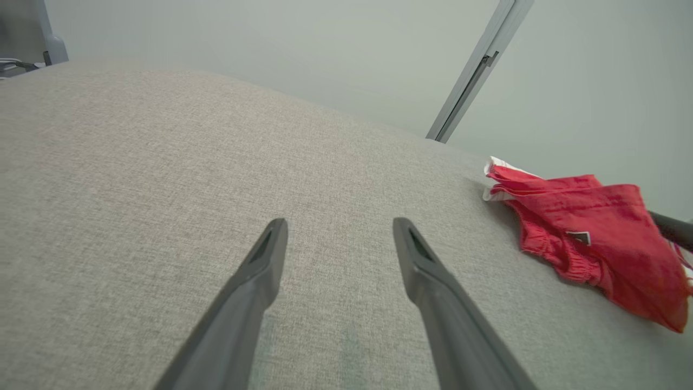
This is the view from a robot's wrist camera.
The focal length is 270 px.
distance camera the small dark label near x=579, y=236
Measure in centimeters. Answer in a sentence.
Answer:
It's 23.4 cm away.
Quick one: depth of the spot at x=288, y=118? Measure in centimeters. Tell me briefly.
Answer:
32.2 cm from the camera.
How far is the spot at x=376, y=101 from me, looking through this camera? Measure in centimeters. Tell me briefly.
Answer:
Looks like 67.5 cm.
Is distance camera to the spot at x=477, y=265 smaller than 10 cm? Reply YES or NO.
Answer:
NO
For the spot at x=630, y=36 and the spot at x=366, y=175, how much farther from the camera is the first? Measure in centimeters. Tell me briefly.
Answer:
by 28.9 cm
